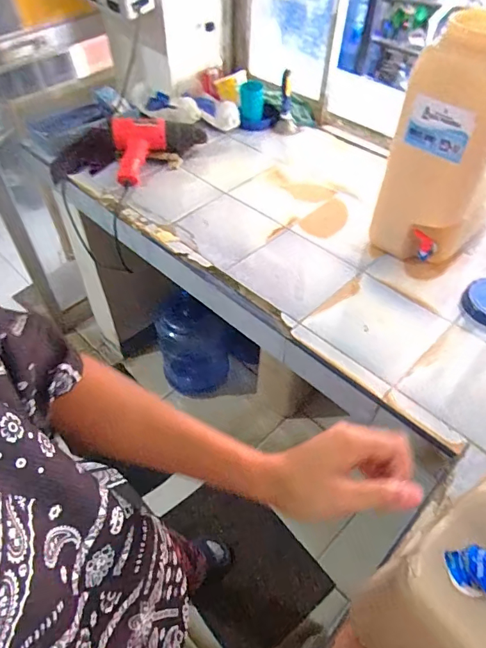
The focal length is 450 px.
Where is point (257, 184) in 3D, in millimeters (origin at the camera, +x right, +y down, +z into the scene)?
(36, -341, 1134)

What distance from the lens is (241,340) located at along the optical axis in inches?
64.53

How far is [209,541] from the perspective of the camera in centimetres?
134.7

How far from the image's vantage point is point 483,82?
674mm

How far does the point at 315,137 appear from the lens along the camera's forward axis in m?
1.291

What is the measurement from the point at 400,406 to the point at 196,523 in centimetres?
98.4

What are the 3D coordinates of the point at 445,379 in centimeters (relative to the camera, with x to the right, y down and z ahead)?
(34.4, 9.5, 76.6)

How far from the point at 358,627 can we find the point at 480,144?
70.0cm

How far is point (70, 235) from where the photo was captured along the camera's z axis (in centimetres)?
147.7

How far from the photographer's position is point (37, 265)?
1812 millimetres

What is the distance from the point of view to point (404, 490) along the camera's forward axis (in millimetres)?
336

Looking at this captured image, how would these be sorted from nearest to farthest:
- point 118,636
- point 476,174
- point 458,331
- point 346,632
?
point 118,636 < point 346,632 < point 476,174 < point 458,331

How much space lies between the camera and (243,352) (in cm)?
168.5

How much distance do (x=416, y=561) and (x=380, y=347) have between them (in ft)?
1.741

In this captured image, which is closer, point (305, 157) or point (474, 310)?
point (474, 310)

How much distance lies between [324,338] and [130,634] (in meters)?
0.578

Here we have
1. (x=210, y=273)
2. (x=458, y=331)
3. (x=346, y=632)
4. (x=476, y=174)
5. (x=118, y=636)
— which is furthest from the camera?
(x=210, y=273)

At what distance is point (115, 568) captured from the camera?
1.134 ft

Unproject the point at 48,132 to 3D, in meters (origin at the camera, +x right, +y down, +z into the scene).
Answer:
(-0.520, -0.507, 1.220)

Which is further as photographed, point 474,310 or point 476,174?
point 474,310

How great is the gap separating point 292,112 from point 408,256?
606 millimetres

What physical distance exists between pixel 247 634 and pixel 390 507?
46.27 inches

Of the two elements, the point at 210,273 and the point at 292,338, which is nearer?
the point at 292,338
